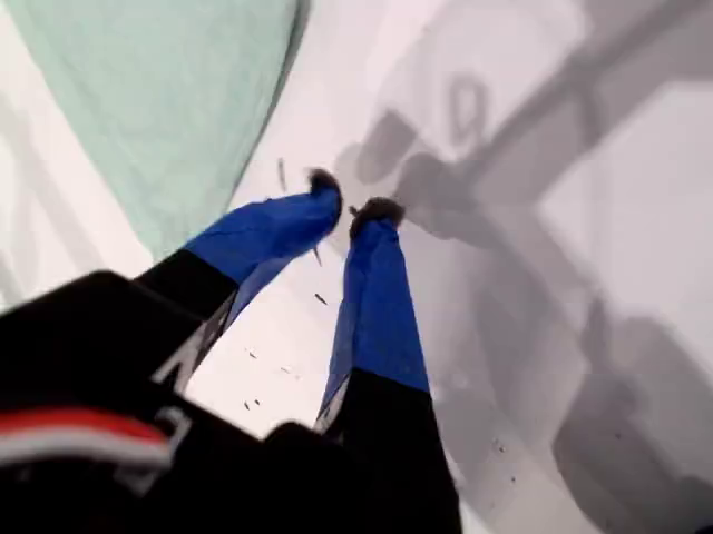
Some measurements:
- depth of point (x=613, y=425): 15.2 centimeters
